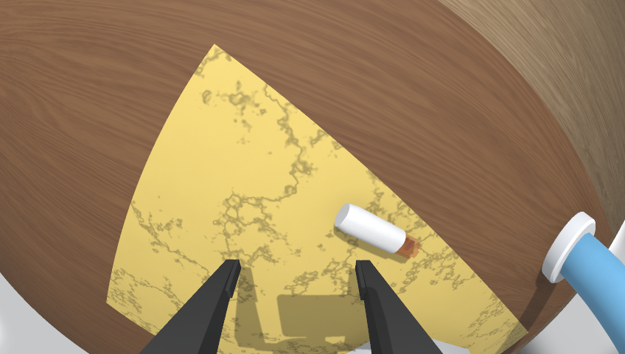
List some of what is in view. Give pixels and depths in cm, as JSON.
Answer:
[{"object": "plug", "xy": [376, 231], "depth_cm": 12.0}]

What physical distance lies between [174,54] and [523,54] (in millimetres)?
1259

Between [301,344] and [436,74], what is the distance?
0.774 ft

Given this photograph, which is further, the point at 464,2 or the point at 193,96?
the point at 464,2

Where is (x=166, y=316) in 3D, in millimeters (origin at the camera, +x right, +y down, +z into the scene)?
(-139, 133, 174)

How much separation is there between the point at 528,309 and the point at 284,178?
38.9 centimetres

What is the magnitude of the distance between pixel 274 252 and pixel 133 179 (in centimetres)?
9.9

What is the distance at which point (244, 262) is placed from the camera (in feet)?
0.471

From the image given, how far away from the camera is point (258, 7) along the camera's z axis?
89mm

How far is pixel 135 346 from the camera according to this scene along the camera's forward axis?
0.721 ft

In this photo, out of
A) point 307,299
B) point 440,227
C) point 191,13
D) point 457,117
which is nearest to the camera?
point 191,13

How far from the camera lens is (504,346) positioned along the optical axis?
0.865 ft

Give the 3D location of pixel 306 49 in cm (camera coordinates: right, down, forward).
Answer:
(-0.2, -5.7, 9.7)

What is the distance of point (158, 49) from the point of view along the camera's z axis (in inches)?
3.64

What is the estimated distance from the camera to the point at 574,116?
0.773 metres

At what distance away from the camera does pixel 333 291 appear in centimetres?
15.6

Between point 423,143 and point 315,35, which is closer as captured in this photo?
point 315,35

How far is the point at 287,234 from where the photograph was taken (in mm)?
135
